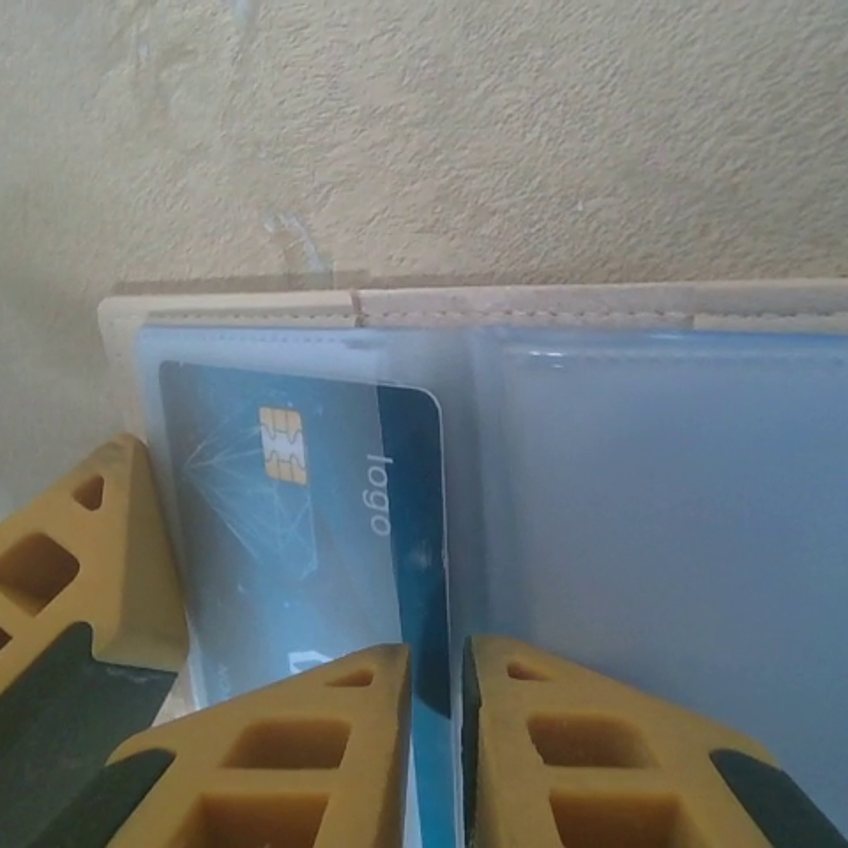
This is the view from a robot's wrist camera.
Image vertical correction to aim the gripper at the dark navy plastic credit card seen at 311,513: up
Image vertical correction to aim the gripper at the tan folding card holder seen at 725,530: up
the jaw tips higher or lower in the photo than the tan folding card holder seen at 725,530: lower
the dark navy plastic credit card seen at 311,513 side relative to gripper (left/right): left
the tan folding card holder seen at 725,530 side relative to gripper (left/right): right
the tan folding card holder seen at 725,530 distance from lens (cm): 7.8
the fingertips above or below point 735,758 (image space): above
